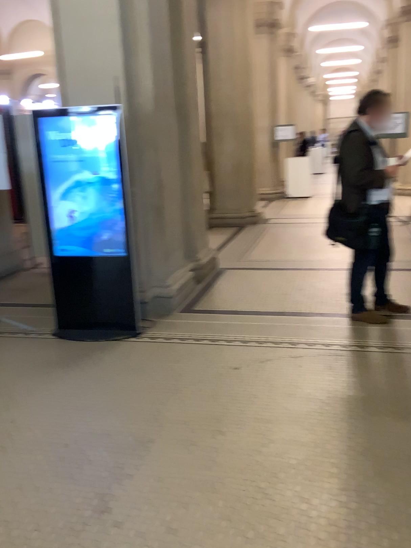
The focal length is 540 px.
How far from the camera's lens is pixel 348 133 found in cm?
403

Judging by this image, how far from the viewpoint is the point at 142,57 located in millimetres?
4582

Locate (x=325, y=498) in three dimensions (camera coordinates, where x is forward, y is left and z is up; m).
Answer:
(2.32, -0.52, -0.97)

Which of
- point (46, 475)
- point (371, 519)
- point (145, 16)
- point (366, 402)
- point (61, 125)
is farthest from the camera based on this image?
point (145, 16)

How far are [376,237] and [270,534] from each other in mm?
2595

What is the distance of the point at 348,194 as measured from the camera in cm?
403

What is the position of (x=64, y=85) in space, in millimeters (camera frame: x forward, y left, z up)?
(4477, 1178, 1578)

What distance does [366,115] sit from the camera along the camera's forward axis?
13.5ft

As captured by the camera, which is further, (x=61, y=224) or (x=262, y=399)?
(x=61, y=224)

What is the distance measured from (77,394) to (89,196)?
1.64m

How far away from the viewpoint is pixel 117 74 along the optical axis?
14.7ft

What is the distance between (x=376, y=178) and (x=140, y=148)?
2.01 meters

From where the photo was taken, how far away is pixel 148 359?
3930 millimetres

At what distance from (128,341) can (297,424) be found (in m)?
1.81

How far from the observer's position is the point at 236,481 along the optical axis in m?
2.48

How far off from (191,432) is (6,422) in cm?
109

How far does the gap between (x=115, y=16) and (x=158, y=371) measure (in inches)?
115

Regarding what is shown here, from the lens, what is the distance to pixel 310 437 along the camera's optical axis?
278cm

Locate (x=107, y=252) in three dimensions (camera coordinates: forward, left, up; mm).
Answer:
(4328, 787, 173)

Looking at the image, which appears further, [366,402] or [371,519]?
[366,402]

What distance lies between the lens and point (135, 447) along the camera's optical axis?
9.17ft

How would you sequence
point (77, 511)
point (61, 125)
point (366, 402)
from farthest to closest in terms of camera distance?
point (61, 125)
point (366, 402)
point (77, 511)
